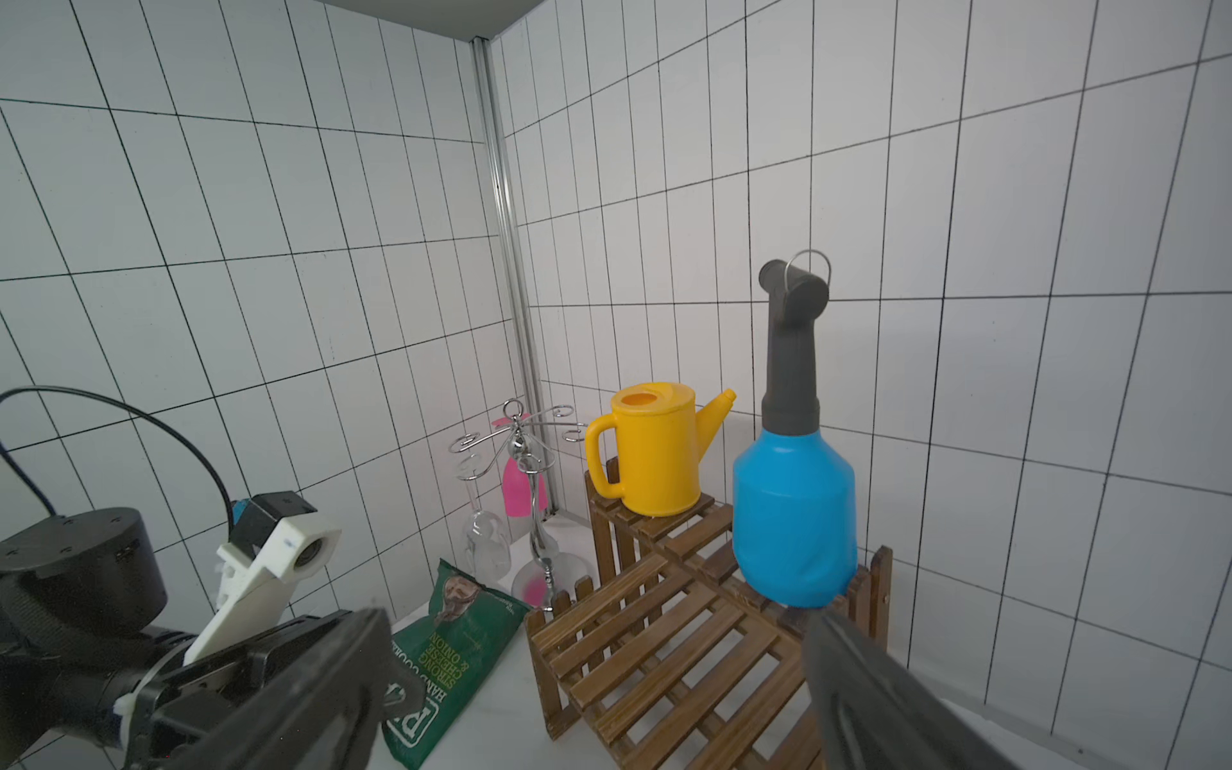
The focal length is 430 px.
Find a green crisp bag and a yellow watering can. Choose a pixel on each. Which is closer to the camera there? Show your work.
Green crisp bag: at (451, 645), depth ≈ 64.1 cm
Yellow watering can: at (665, 434), depth ≈ 45.7 cm
Depths: 45.7 < 64.1
Closer to the camera: yellow watering can
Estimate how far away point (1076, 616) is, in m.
0.46
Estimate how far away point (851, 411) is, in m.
0.56
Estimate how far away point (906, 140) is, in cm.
44.9
